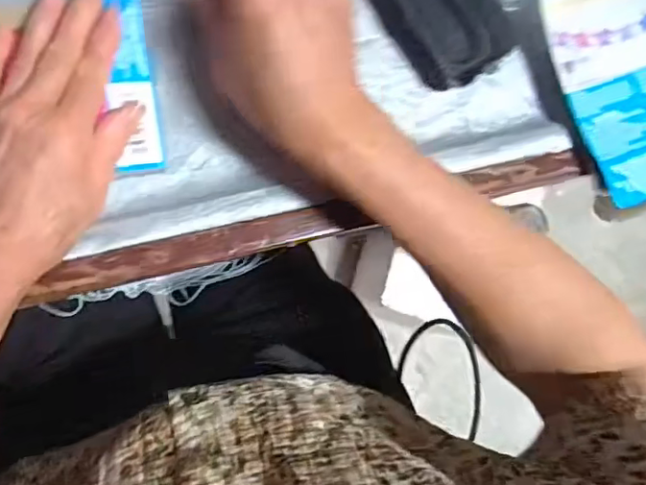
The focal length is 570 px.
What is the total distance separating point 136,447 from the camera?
1.040 feet

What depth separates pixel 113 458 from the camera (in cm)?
30.7

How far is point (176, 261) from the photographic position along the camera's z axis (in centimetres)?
34.0

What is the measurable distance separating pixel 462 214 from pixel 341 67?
105 mm

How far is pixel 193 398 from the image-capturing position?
35.1cm

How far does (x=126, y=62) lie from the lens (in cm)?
34.6

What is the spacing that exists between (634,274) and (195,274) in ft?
3.955

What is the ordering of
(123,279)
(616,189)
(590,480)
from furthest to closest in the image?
(616,189) → (123,279) → (590,480)

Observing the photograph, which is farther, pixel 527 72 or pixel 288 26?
pixel 527 72

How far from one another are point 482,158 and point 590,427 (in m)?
0.186

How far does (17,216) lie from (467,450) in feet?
0.959

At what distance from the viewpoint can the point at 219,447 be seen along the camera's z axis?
1.040ft

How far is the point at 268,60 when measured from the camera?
0.301 metres

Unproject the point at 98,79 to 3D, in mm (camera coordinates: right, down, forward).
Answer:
(-132, -96, 324)

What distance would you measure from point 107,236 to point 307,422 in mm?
163

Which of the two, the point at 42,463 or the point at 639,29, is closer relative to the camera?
the point at 42,463

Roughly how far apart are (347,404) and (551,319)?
0.447 feet

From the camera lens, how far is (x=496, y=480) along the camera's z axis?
323 mm

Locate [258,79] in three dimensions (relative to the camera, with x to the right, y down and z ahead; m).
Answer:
(-0.035, -0.086, 0.305)

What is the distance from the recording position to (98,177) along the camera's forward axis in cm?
31.9

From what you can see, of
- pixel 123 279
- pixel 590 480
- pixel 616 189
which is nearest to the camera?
pixel 590 480

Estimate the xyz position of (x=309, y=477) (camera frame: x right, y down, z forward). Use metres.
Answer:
(-0.008, 0.121, 0.287)

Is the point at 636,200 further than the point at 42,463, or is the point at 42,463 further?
the point at 636,200
